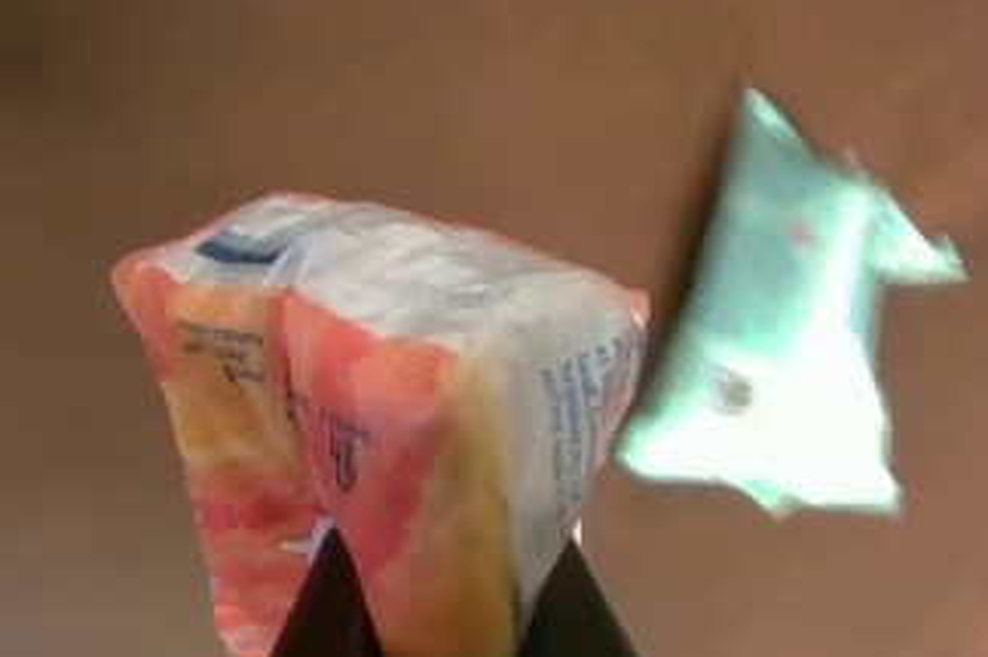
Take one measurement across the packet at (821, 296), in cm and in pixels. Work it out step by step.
Real size ≈ 10.5 cm
Endpoints: (752, 500), (863, 176)
Size in the image = √((863 − 752)² + (500 − 176)²) = 342 px
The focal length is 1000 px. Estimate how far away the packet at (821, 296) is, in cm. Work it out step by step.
Distance = focal length × real size / size in the image = 1000 × 10.5 / 342 = 30.7 cm
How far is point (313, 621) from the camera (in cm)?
7.1
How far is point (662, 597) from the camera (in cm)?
30.9
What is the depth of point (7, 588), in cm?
23.0
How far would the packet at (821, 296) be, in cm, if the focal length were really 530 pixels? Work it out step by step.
Distance = focal length × real size / size in the image = 530 × 10.5 / 342 = 16.3 cm
